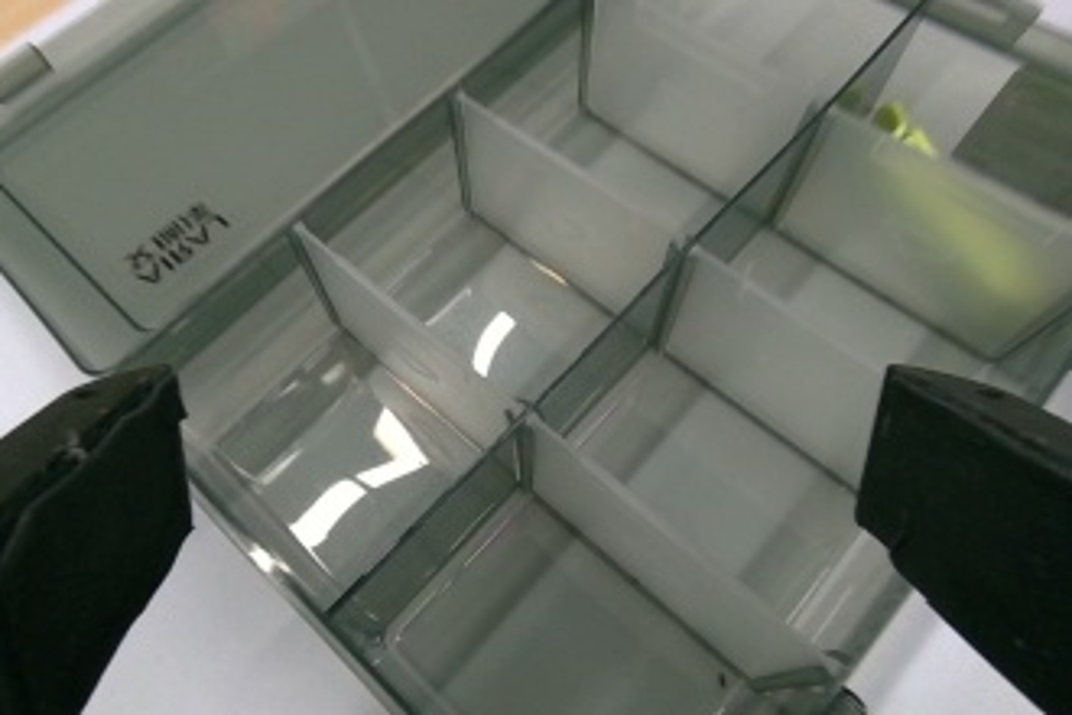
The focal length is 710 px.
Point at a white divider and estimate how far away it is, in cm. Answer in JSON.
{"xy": [683, 576], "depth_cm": 12.5}
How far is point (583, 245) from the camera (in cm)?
16.8
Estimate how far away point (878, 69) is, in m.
0.166
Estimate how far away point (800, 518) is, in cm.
15.6
